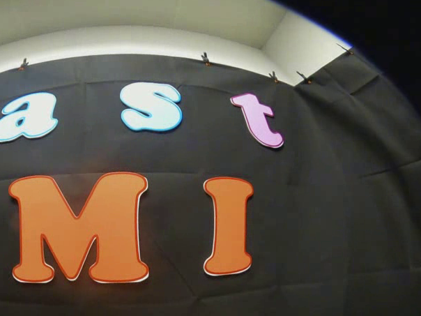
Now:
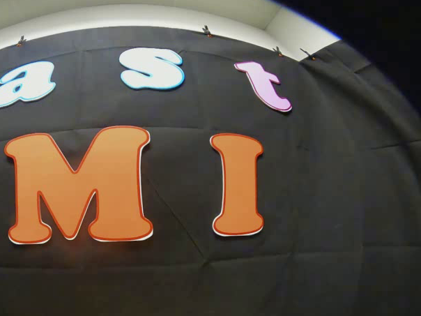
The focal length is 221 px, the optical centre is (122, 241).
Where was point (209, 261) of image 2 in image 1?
[200, 298]
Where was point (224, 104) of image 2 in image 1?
[218, 144]
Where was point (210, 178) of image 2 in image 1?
[202, 222]
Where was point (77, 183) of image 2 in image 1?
[78, 229]
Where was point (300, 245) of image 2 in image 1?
[287, 278]
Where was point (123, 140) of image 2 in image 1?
[123, 187]
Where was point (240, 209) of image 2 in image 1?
[229, 250]
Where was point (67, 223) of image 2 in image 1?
[68, 265]
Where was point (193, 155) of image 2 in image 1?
[187, 199]
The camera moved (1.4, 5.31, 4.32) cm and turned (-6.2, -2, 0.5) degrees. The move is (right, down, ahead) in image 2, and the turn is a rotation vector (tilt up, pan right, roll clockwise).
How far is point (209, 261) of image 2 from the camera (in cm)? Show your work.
Same point in image 1: (200, 298)
Lens distortion: too large to triangulate
Estimated depth ≈ 50.7 cm
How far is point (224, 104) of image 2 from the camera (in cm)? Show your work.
Same point in image 1: (218, 144)
Lens distortion: too large to triangulate
Estimated depth ≈ 43.2 cm
